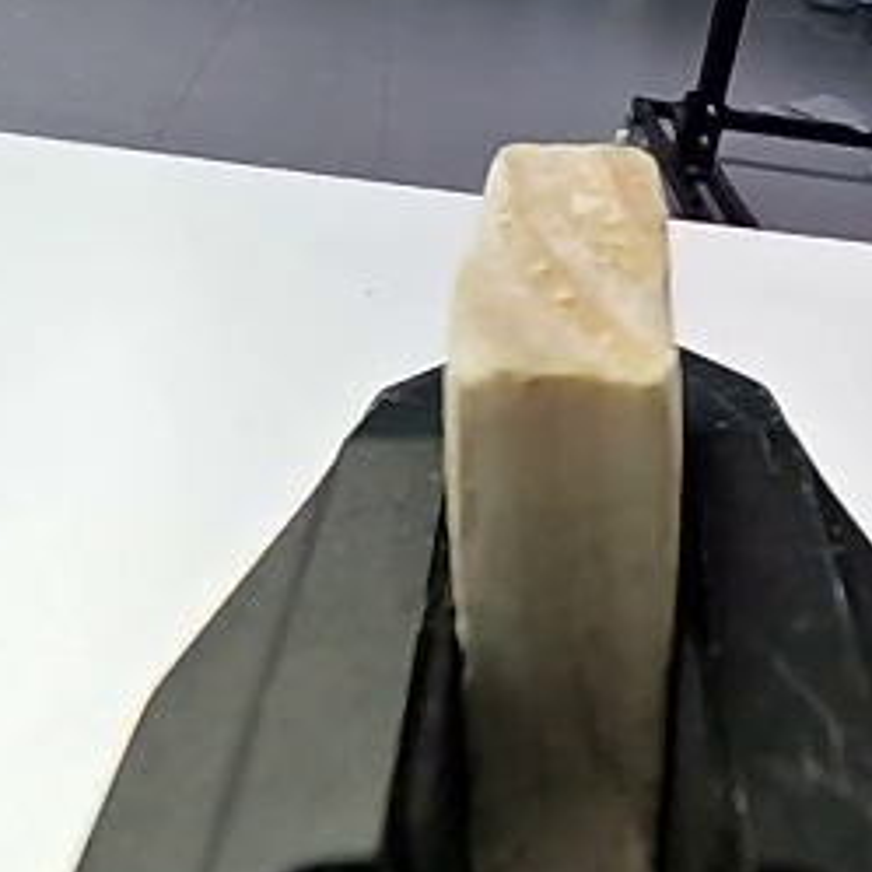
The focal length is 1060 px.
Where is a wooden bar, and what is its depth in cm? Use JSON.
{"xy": [565, 393], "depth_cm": 6.0}
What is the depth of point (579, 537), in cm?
6.1
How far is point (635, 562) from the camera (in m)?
0.062
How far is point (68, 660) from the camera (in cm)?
20.5
